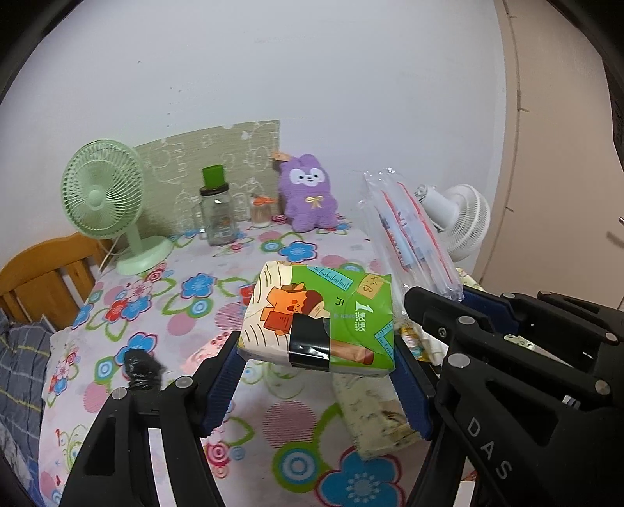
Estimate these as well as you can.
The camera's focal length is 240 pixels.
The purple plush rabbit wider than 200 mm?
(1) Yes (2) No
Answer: (2) No
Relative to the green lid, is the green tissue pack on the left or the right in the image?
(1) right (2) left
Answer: (1) right
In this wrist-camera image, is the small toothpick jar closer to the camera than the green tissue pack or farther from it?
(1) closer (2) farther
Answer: (2) farther
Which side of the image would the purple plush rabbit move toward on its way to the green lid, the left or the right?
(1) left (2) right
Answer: (1) left
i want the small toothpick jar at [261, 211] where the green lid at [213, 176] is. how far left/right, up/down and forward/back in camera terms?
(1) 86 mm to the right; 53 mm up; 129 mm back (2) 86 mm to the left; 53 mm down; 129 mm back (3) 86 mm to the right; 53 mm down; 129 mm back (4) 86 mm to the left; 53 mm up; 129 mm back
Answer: (4) 86 mm to the left; 53 mm up; 129 mm back
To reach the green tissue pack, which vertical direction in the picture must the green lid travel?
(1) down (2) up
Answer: (1) down
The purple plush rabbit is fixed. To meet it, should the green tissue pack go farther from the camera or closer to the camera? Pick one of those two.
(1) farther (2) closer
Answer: (1) farther
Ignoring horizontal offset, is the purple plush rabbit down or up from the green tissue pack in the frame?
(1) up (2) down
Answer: (1) up
